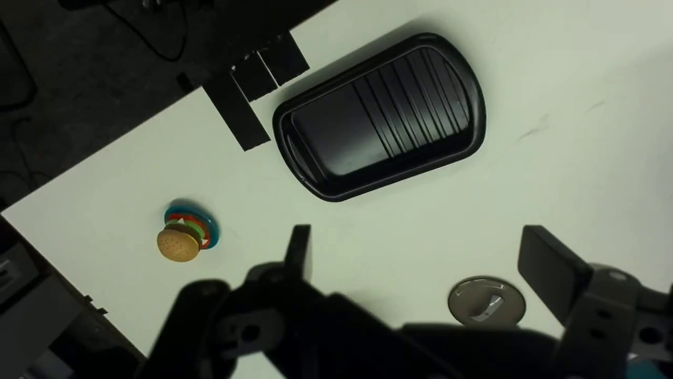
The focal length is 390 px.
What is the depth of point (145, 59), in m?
1.348
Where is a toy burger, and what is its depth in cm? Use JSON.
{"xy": [179, 245], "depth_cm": 63.2}
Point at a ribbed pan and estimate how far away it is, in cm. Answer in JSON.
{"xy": [378, 118], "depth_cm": 48.3}
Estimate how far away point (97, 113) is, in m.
1.515
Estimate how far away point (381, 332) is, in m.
0.086
